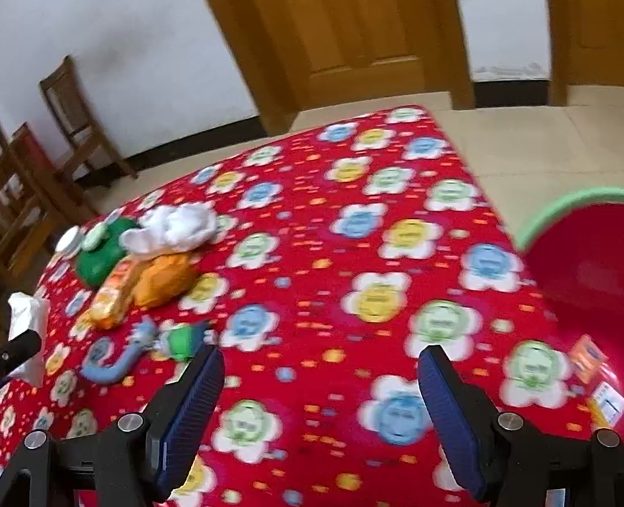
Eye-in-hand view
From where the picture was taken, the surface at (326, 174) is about 32 cm away.
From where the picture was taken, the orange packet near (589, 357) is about 32 cm away.
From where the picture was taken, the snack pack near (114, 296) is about 28 cm away.
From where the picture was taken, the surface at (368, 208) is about 27 cm away.
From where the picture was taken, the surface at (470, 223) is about 22 cm away.
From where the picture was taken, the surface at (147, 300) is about 26 cm away.
